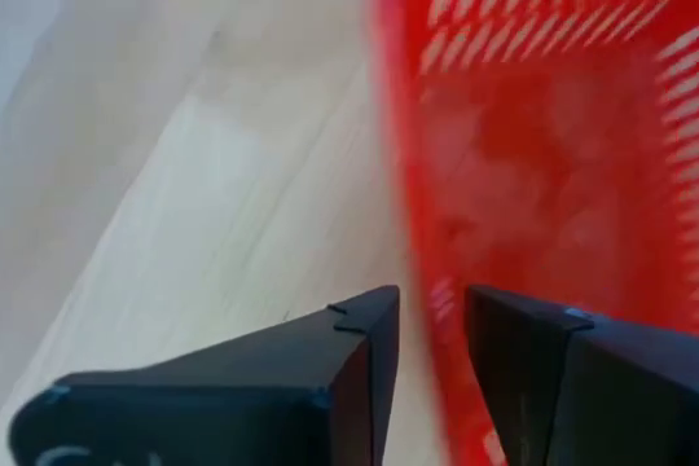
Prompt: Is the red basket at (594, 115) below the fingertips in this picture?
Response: no

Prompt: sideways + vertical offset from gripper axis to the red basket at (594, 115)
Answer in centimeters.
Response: 6.5 to the right; 4.4 up

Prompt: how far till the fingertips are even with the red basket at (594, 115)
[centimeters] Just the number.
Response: 6.3

